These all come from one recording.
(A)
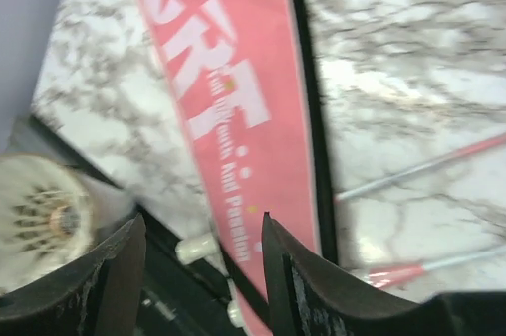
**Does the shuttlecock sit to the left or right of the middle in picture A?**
left

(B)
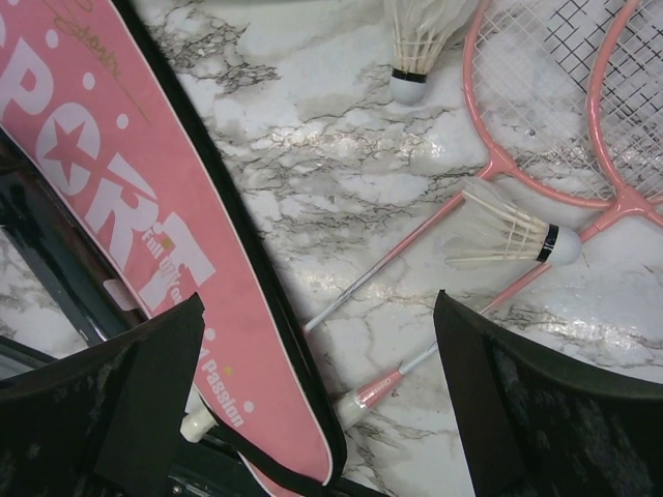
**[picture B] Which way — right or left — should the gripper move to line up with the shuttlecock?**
right

